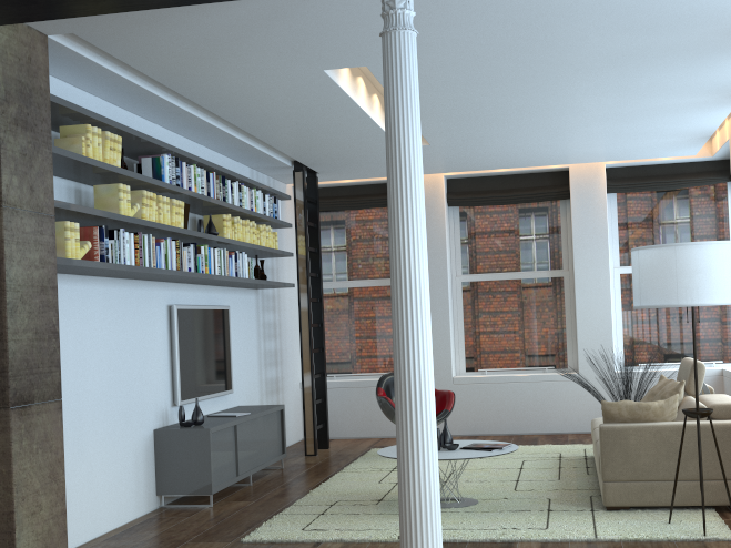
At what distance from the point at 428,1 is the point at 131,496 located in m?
4.09

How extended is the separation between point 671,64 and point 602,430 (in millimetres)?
2512

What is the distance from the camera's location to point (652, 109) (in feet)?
26.5

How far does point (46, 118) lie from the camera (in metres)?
5.42

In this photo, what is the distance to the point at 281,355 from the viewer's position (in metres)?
10.9

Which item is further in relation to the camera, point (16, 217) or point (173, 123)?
point (173, 123)

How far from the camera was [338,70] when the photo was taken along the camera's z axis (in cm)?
689

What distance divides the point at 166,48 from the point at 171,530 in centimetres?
316

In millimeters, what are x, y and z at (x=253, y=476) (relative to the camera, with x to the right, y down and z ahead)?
(-1015, 1835, 8881)

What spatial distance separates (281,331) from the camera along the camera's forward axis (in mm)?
10958

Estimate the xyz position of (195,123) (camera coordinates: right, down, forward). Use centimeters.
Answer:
(-135, -120, 794)

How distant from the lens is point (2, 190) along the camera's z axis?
4959 mm

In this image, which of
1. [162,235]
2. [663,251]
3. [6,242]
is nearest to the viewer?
[6,242]

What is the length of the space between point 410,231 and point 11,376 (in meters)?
2.19

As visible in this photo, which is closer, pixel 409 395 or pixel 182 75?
pixel 409 395

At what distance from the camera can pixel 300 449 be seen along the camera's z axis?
1064 cm

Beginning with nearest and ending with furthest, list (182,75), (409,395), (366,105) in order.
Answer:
(409,395)
(182,75)
(366,105)

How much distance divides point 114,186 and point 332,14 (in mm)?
2005

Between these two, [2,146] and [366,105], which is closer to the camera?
[2,146]

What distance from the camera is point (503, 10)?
534 centimetres

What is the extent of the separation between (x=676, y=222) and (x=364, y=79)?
4.99 m

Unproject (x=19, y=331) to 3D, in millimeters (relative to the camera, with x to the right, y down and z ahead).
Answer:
(-1753, 291, 5019)

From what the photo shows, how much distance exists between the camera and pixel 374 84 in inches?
321
